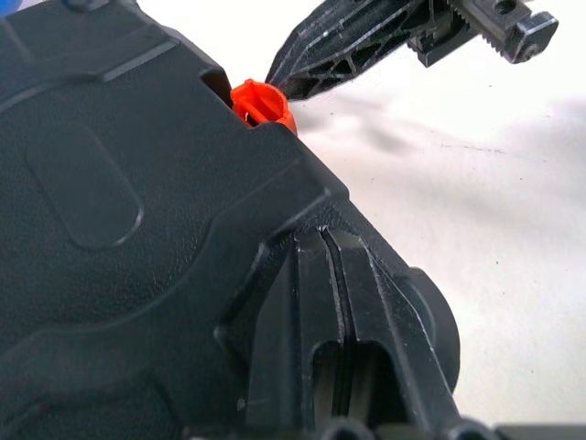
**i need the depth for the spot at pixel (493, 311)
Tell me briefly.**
It's about 0.144m away.

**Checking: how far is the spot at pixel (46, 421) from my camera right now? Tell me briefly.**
Around 0.077m.

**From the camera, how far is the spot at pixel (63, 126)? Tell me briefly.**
Close to 0.117m.

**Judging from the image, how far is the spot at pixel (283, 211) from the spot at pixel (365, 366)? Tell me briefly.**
It comes to 0.055m.

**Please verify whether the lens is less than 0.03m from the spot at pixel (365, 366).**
no

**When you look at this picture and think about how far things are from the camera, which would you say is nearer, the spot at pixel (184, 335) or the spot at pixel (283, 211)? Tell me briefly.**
The spot at pixel (184, 335) sits closer.

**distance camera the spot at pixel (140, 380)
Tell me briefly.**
I'd estimate 0.080m.

